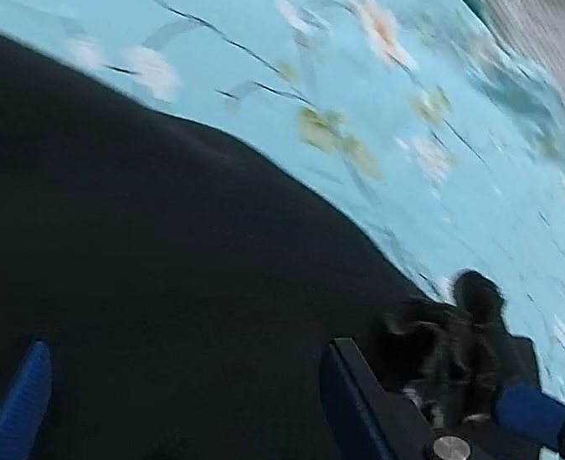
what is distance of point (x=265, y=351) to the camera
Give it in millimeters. 182 millimeters
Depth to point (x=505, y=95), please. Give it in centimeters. 69.7 centimeters
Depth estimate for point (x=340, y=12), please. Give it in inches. 17.6 inches
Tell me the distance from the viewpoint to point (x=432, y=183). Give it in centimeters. 42.1 centimeters
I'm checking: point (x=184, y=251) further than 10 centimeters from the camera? yep
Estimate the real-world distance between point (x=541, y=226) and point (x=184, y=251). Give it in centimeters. 54.1 centimeters
